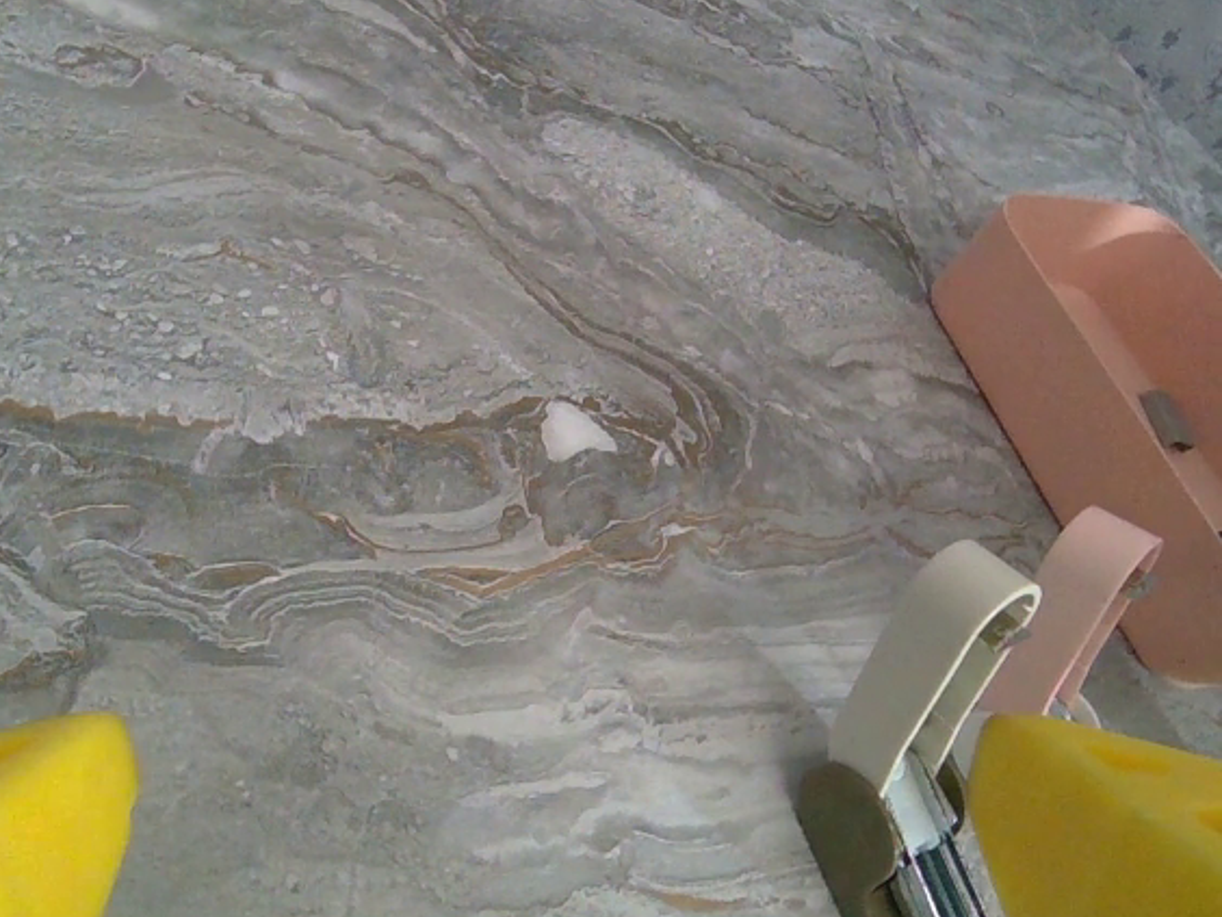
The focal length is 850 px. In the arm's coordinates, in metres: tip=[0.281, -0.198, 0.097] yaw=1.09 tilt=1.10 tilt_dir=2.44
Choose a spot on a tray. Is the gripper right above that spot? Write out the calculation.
Tray: at (1049, 389)
Spot straight below the gripper: (372, 870)
Offset right in the picture ≈ 0.207 m
Offset up in the picture ≈ 0.155 m
Picture right, in the arm's axes = (cos(yaw), sin(yaw)) = (cos(1.09), sin(1.09)) = (0.462, 0.887)
Picture up, in the arm's axes = (-sin(yaw), cos(yaw)) = (-0.887, 0.462)
Move = offset right × picture right + offset up × picture up = 0.207 × (0.462, 0.887) + 0.155 × (-0.887, 0.462) = (-0.042, 0.255) m
Goal = tip + move = (0.281, -0.198) + (-0.042, 0.255) = (0.239, 0.057) m
Distance to move = √((-0.042)² + 0.255²) = 0.258 m
Lined up (within 0.02 m)? 0.258 ≥ 0.02, so no
